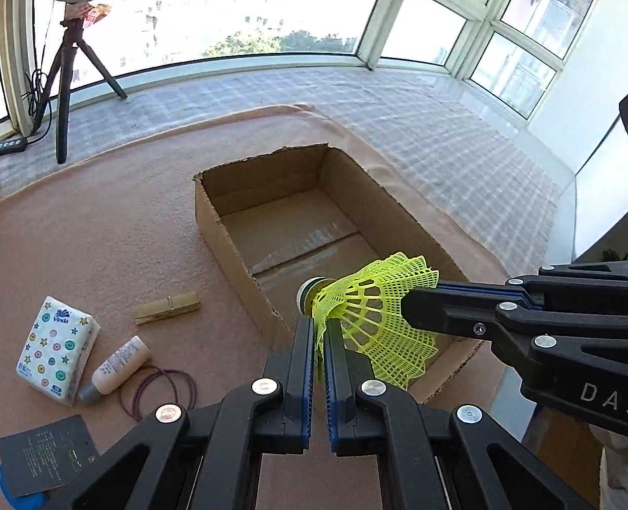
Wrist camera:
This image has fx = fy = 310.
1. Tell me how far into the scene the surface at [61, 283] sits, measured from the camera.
219 millimetres
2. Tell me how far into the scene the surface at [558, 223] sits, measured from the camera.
583 millimetres
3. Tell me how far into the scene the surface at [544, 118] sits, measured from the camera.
1034 millimetres
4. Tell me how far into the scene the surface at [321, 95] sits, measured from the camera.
586 millimetres
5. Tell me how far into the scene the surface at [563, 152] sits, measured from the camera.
1032 millimetres
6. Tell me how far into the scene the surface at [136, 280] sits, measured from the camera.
249 millimetres
